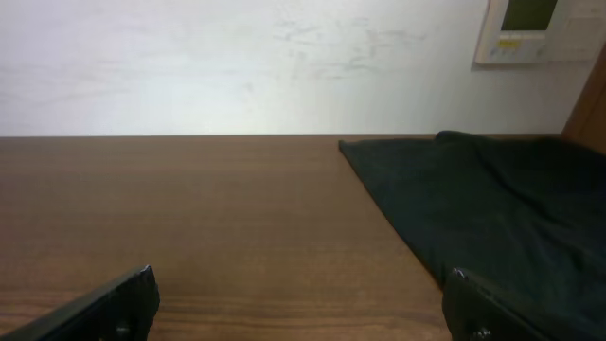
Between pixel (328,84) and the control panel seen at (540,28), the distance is 387 mm.
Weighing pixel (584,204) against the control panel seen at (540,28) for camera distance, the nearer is pixel (584,204).
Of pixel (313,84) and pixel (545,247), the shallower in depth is pixel (545,247).
